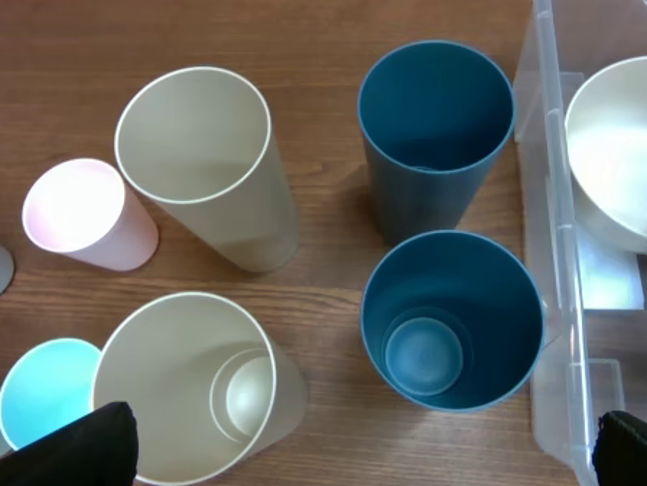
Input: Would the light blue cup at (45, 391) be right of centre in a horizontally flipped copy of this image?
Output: yes
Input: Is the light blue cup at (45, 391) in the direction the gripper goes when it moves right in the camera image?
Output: no
